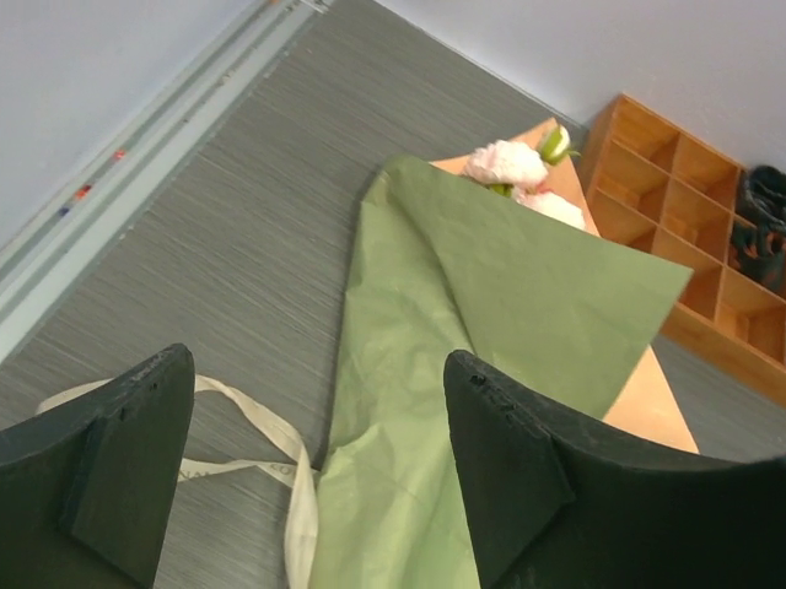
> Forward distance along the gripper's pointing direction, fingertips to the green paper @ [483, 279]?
The approach depth from the fingertips to the green paper is about 176 millimeters.
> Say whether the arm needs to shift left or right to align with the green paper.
With respect to the fingers, the green paper is located on the right.
